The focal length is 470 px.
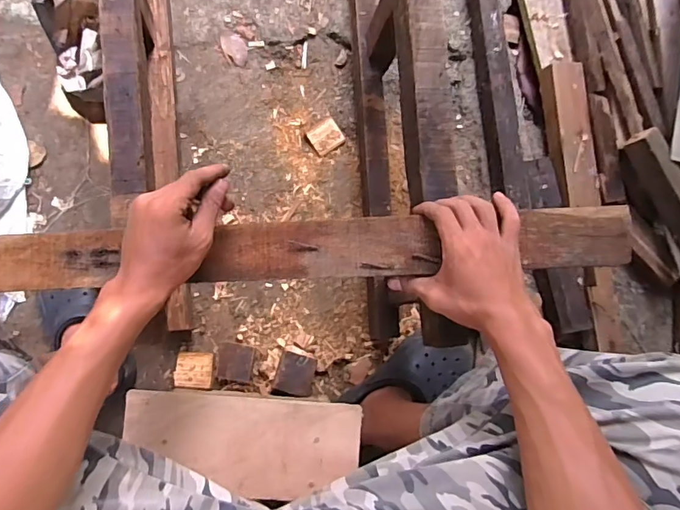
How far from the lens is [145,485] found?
0.452 metres

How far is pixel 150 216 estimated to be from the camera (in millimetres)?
379

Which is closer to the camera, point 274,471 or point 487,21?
point 274,471

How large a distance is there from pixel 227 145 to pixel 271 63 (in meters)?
0.191

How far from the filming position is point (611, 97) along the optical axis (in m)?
0.947

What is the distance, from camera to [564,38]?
95.9 cm

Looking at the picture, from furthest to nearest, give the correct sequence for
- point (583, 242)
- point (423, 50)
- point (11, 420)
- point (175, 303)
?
point (175, 303) → point (423, 50) → point (583, 242) → point (11, 420)

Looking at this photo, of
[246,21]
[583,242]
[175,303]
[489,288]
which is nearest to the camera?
[489,288]

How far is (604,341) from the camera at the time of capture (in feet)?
2.909

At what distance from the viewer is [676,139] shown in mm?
881

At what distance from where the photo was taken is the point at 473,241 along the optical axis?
464 mm

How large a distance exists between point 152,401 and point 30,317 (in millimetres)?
403

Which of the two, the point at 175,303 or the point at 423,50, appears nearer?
the point at 423,50

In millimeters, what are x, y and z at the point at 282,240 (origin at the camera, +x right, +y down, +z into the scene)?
(-62, -16, 488)

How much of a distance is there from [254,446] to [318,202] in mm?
458

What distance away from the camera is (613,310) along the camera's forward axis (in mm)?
879

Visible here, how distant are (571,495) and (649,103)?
0.791 meters

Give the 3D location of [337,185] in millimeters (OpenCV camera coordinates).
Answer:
(-9, -131, 897)

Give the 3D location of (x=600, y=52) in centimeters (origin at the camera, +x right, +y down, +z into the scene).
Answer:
(47.5, -37.7, 94.2)

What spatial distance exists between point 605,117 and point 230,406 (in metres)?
0.809

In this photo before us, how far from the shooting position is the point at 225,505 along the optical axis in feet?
1.545

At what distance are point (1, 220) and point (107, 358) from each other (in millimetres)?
557

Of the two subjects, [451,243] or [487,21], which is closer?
[451,243]
